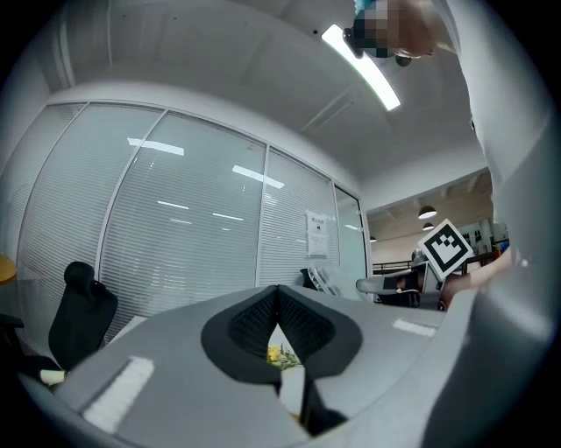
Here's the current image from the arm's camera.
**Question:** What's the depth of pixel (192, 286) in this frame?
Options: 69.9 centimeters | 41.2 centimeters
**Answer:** 69.9 centimeters

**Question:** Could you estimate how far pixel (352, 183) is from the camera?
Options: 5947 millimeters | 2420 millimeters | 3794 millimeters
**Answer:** 2420 millimeters

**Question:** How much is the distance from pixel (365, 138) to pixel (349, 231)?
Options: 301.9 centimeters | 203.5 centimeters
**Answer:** 203.5 centimeters

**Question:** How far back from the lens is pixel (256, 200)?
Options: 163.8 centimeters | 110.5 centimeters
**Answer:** 110.5 centimeters

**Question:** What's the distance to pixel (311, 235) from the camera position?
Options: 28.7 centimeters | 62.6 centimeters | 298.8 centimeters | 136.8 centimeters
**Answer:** 136.8 centimeters

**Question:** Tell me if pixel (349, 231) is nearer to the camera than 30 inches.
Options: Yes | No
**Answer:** No

